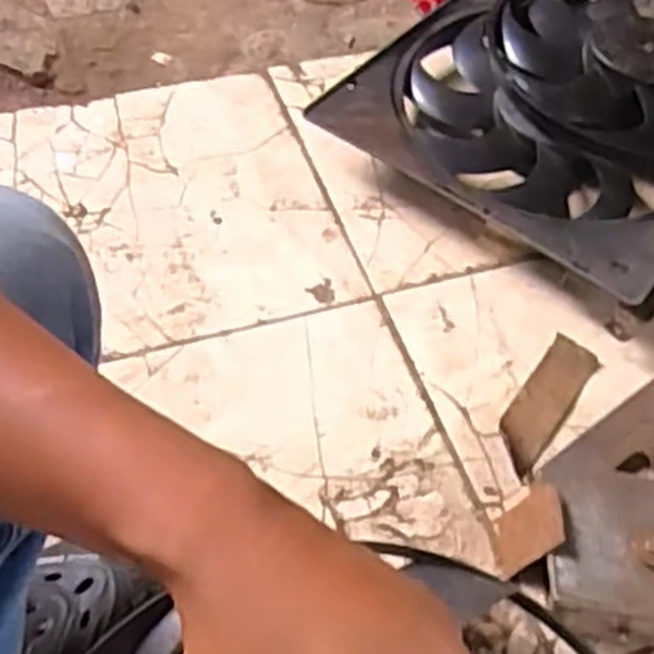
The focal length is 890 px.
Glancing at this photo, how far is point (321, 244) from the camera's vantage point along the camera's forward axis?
0.948m

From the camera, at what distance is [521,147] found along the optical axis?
992 millimetres

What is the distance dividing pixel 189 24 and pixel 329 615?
101.2cm

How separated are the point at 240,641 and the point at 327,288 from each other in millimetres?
673

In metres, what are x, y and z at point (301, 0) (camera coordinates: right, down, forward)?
(-0.035, -0.447, 1.189)

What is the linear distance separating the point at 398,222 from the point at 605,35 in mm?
354

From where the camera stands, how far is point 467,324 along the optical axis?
35.15 inches

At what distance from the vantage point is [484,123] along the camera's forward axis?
3.335ft

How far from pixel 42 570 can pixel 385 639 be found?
0.471 m

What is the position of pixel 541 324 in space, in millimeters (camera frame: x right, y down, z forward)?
(216, -3, 887)

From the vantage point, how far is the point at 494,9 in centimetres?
110.2

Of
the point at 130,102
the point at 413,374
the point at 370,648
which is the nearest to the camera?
the point at 370,648

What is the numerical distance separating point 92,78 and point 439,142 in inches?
16.58

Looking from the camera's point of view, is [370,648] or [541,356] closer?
[370,648]

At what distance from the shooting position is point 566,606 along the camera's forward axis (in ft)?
2.254

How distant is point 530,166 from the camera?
3.255 ft

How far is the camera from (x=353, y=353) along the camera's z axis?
868 mm

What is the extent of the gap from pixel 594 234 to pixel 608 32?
30.1cm

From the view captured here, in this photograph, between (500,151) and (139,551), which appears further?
(500,151)

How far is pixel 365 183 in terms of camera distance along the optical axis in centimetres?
99.8

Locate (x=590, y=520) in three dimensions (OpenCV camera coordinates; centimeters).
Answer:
(20.9, 15.3, 70.6)

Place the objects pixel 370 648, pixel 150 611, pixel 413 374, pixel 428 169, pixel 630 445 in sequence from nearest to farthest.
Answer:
pixel 370 648 → pixel 150 611 → pixel 630 445 → pixel 413 374 → pixel 428 169

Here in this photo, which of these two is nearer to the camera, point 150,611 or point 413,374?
point 150,611
